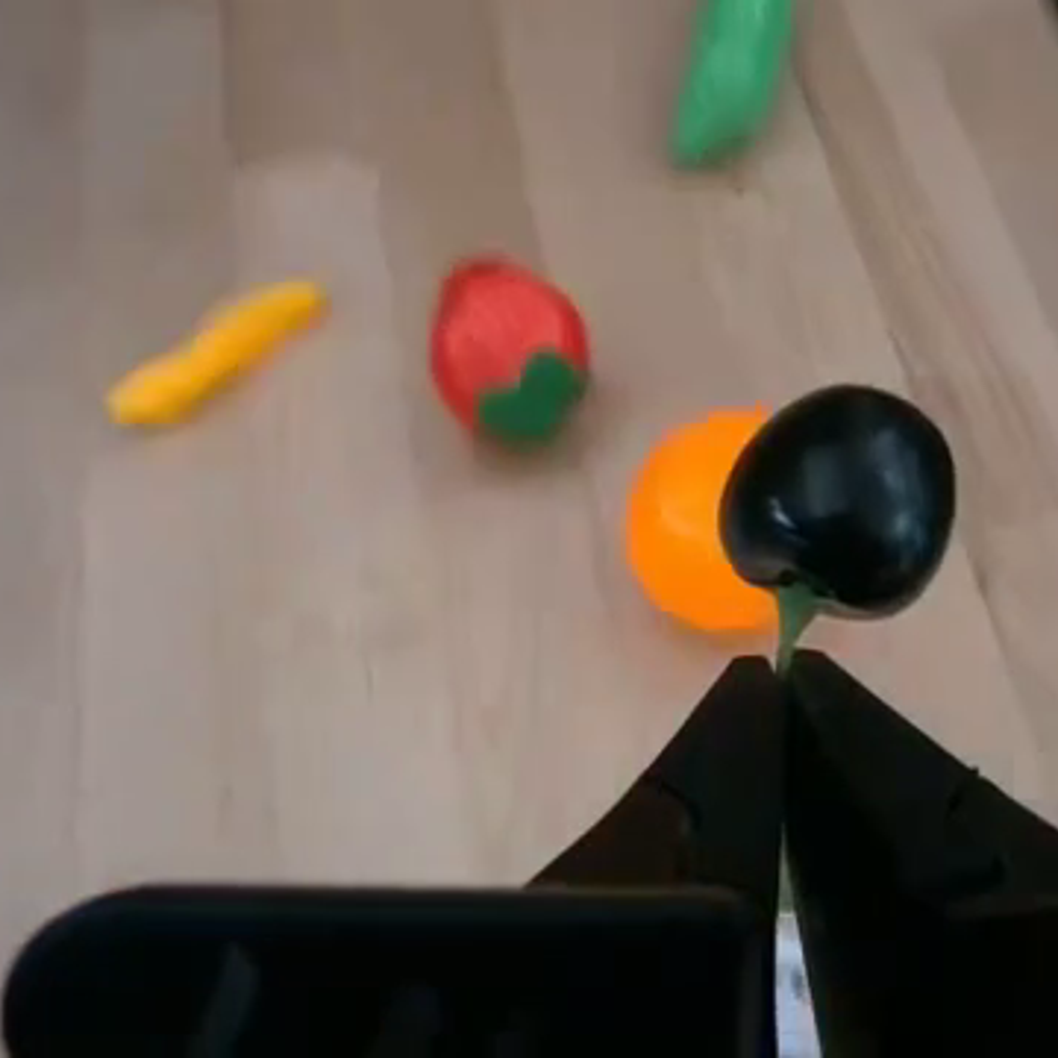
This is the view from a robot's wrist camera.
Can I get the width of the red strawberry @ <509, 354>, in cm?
3.9 cm
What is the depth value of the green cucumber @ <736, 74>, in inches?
11.1 in
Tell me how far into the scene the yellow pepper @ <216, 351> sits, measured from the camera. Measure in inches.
10.6 in
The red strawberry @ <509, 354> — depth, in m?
0.232 m
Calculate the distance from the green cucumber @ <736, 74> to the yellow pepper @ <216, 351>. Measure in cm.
17.2 cm
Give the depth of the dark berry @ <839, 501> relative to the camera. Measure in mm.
98 mm
